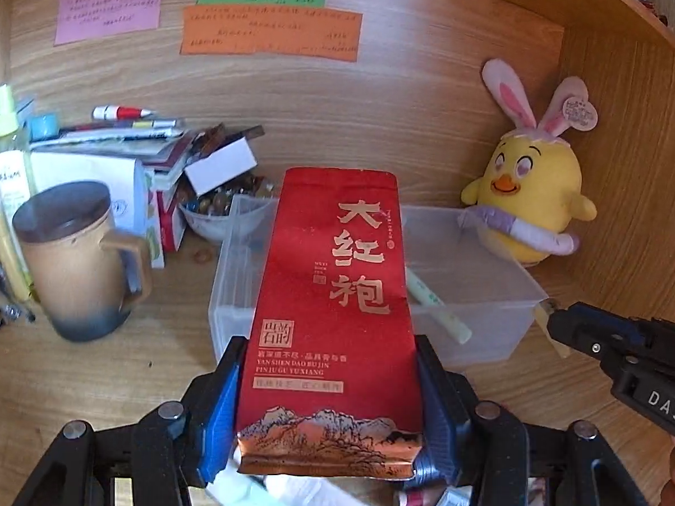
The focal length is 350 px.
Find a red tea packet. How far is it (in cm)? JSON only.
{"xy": [334, 309], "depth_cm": 11.5}
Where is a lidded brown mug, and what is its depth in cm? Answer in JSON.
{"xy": [76, 265], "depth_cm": 19.7}
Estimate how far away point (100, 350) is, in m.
0.23
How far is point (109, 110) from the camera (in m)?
0.32
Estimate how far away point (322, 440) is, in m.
0.09
